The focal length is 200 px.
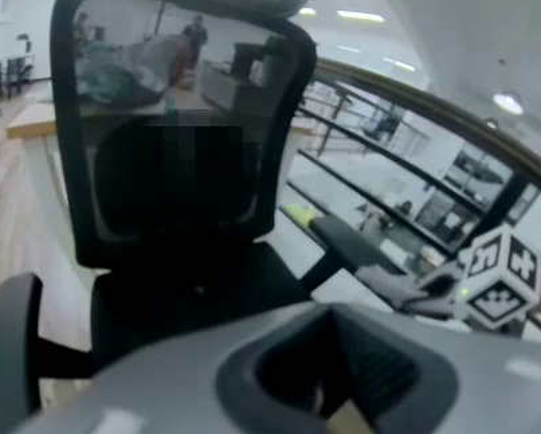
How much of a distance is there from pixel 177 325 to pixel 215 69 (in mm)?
490

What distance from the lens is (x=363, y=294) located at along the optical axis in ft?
2.44

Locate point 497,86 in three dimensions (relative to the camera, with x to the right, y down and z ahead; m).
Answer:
(4.657, -2.854, 2.024)

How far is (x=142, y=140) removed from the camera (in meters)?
0.33

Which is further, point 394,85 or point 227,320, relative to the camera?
point 394,85

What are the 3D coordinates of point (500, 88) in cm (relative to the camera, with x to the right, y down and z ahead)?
(467.7, -280.1, 197.7)

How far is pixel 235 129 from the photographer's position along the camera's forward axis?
401mm

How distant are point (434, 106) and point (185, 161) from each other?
64.5 cm

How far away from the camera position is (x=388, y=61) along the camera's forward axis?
10.532 ft

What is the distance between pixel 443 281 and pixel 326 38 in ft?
19.58

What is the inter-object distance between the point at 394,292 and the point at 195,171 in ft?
1.38

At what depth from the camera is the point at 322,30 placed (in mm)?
3810

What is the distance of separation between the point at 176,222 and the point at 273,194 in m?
0.23

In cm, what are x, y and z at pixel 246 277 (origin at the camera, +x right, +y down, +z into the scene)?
(-6.3, 15.0, 51.0)

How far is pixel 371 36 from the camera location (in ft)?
10.09

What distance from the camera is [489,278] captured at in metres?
0.12

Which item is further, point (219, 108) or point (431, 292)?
point (219, 108)

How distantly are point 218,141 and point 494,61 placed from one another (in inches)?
199.08

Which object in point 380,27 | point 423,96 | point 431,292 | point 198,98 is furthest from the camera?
point 380,27

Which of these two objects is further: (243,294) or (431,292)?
(243,294)

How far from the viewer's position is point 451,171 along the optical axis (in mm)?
3569

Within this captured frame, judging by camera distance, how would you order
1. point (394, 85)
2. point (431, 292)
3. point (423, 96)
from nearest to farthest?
point (431, 292)
point (423, 96)
point (394, 85)

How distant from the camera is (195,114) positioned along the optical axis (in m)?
0.35
